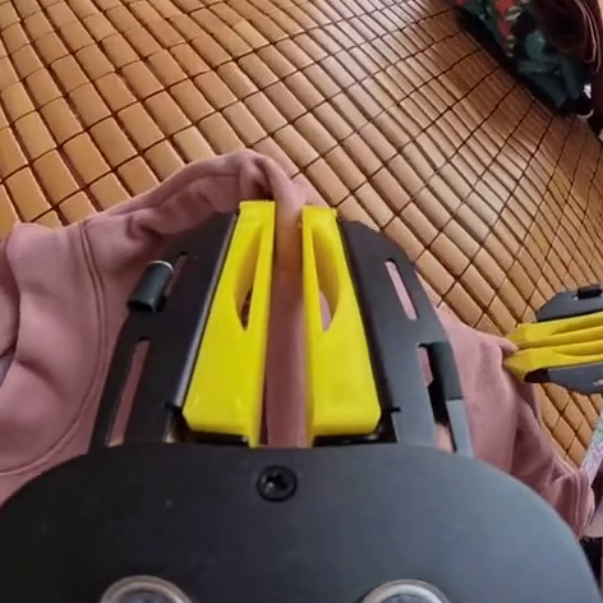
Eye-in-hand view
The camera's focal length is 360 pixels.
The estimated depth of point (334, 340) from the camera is 82 millimetres.
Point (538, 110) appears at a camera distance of 438 millimetres.
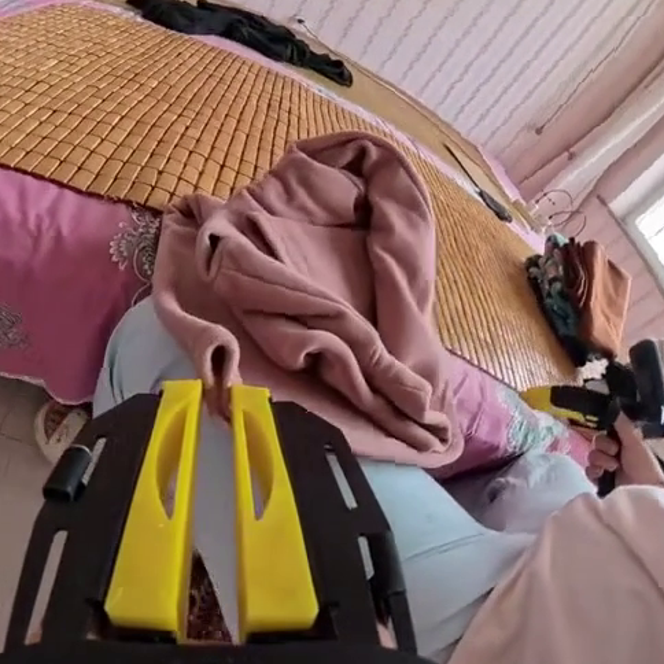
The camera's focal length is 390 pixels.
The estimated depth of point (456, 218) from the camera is 1051 millimetres.
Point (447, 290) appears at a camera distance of 755 millimetres.
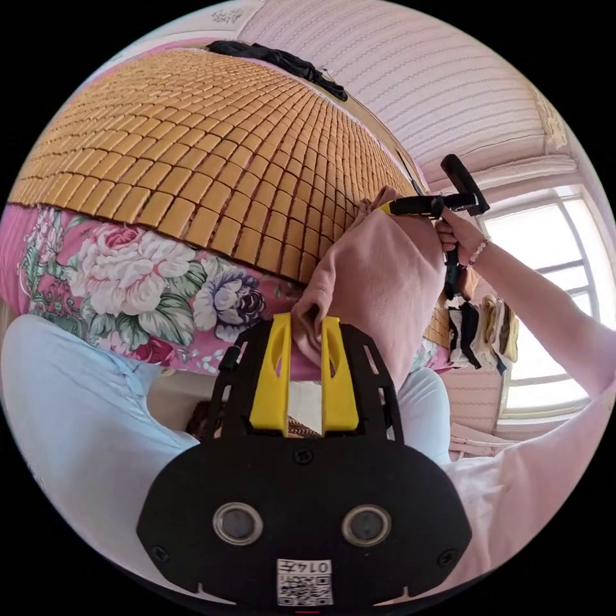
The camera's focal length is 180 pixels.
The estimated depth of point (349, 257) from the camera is 200 millimetres.
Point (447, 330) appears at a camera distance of 676 millimetres.
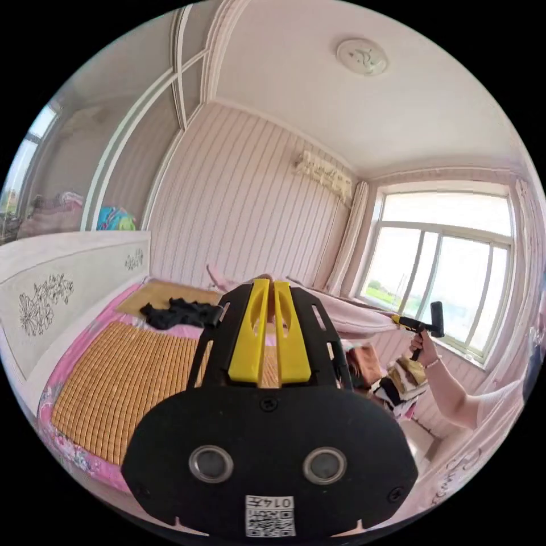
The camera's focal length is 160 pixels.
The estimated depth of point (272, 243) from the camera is 2199 millimetres.
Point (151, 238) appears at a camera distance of 1591 millimetres.
